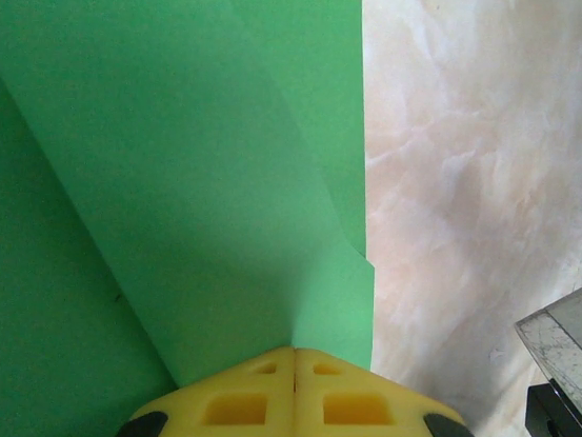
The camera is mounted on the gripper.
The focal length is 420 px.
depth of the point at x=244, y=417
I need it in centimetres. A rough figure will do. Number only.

7

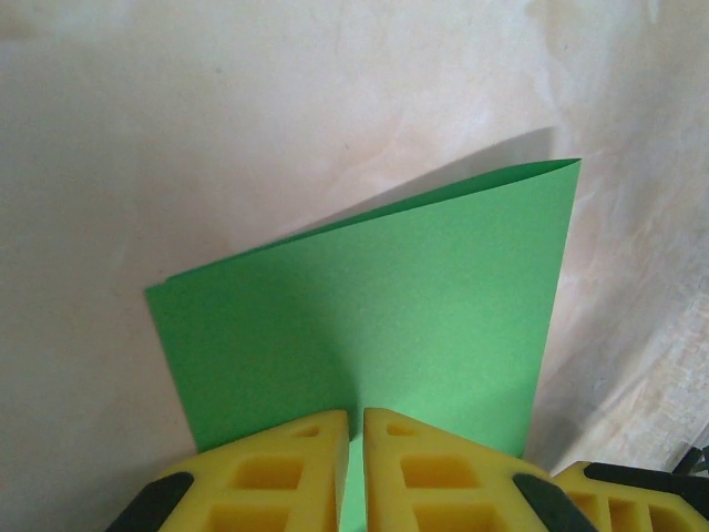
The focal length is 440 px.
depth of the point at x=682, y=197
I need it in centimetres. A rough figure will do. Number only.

19

